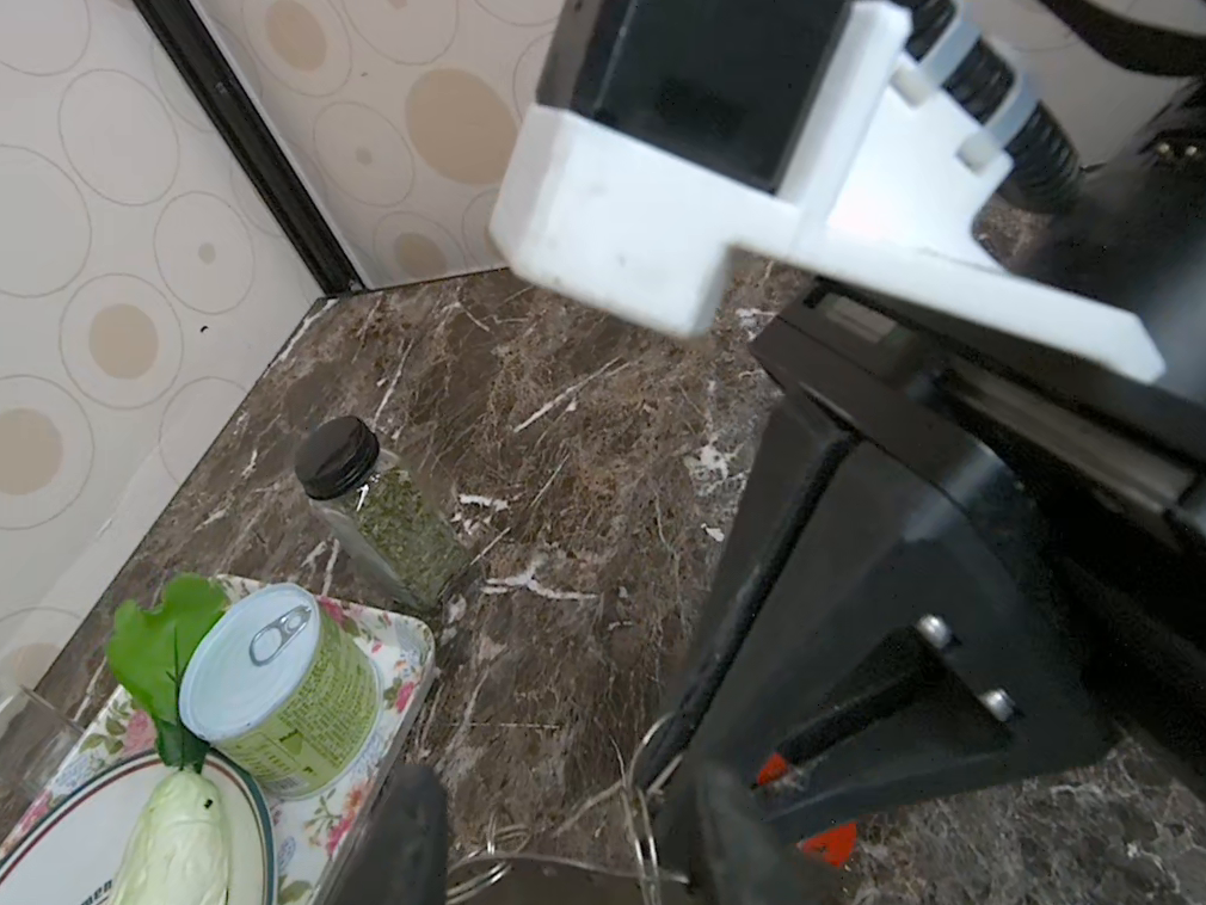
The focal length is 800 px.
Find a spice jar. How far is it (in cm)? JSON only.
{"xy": [376, 502], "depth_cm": 40.7}
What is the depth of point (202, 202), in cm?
72.9
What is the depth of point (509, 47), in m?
0.633
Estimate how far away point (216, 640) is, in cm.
39.7
